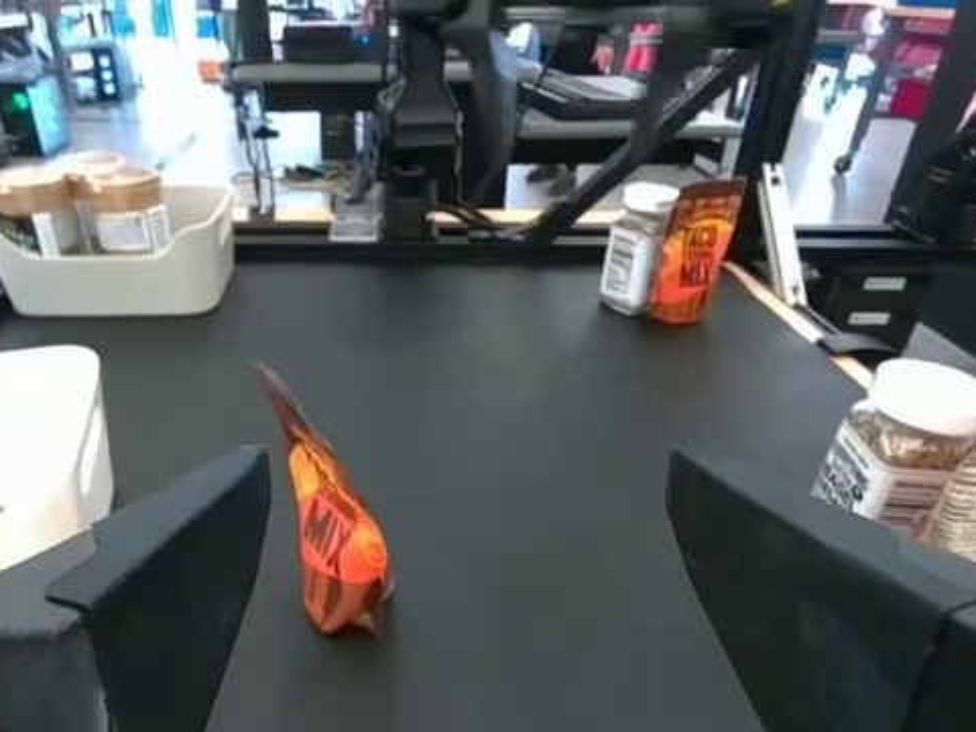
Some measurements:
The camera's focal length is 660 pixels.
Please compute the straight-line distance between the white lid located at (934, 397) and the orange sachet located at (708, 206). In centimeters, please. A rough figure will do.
29 cm
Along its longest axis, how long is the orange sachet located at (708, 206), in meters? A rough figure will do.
0.12 m
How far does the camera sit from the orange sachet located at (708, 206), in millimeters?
534 mm
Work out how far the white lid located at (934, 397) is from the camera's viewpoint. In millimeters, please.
288 mm
